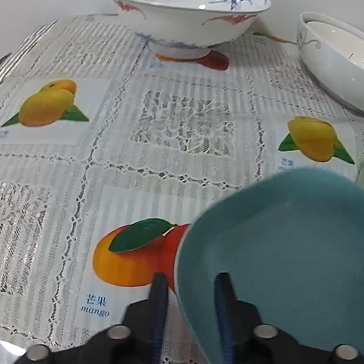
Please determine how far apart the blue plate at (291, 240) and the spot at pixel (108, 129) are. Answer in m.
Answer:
0.158 m
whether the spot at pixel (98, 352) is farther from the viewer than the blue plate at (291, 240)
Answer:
no
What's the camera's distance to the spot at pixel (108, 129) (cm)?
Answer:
20.9 cm
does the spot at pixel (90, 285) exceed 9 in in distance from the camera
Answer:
no
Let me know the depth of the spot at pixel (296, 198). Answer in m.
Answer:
0.159 m
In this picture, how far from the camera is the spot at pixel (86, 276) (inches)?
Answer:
5.7 in
